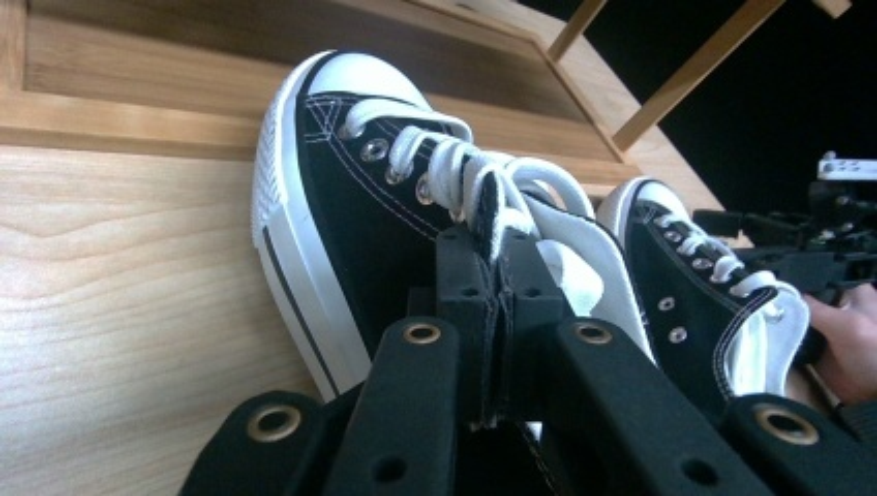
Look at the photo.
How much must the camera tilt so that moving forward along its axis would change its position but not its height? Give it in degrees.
approximately 43 deg
